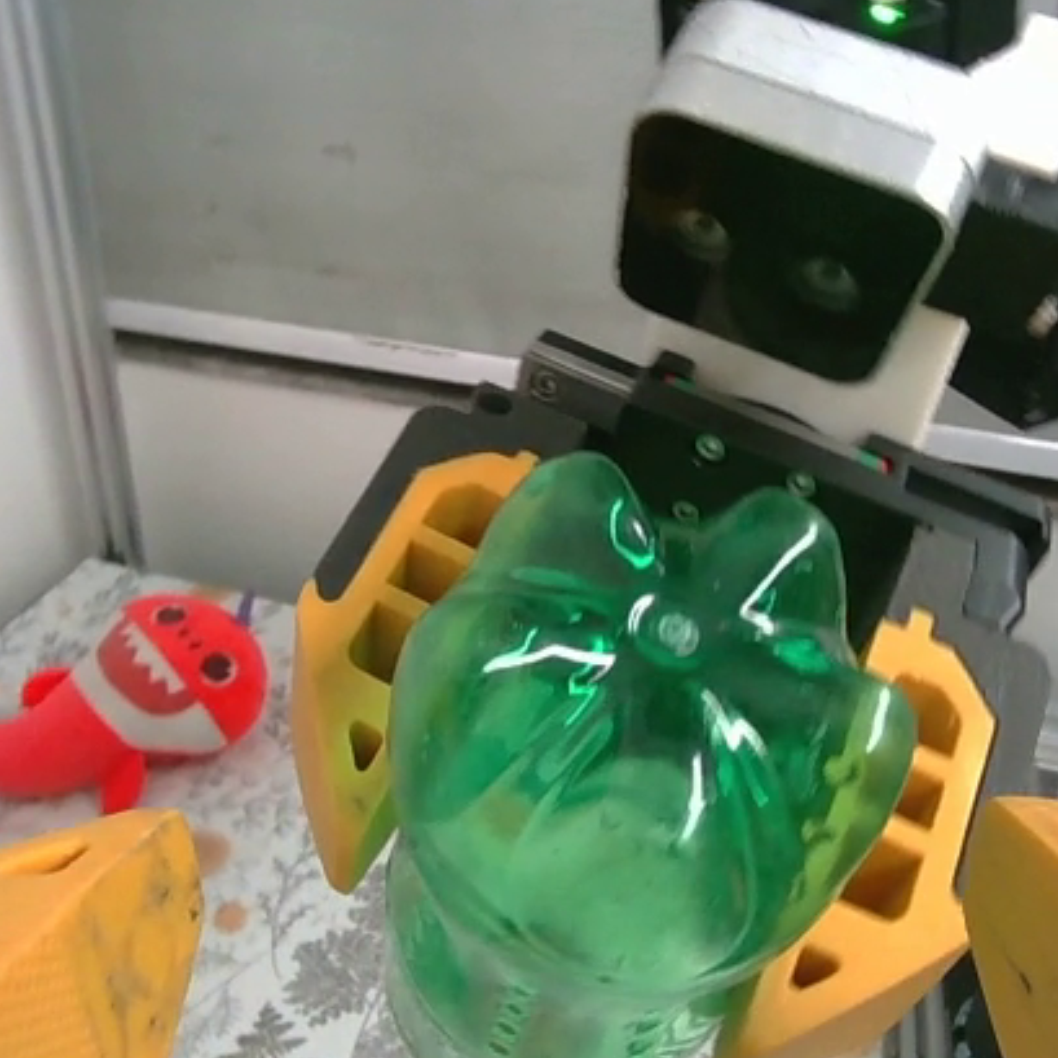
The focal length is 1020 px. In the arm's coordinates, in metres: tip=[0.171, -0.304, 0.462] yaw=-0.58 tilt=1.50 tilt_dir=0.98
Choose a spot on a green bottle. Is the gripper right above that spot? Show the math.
Green bottle: at (650, 761)
Going straight down, the gripper lands at: (572, 967)
Offset right in the picture: about 0.007 m
Offset up in the picture: about 0.012 m
Picture right, in the arm's axes = (cos(yaw), sin(yaw)) = (cos(-0.58), sin(-0.58)) = (0.836, -0.548)
Picture up, in the arm's axes = (-sin(yaw), cos(yaw)) = (0.548, 0.836)
Move = offset right * picture right + offset up * picture up = 0.007 * (0.836, -0.548) + 0.012 * (0.548, 0.836) = (0.012, 0.006) m
New position = tip + move = (0.171, -0.304) + (0.012, 0.006) = (0.183, -0.298) m
Distance to move = sqrt(0.012^2 + 0.006^2) = 0.013 m
Lined up (within 0.02 m)? 0.013 < 0.02, so yes
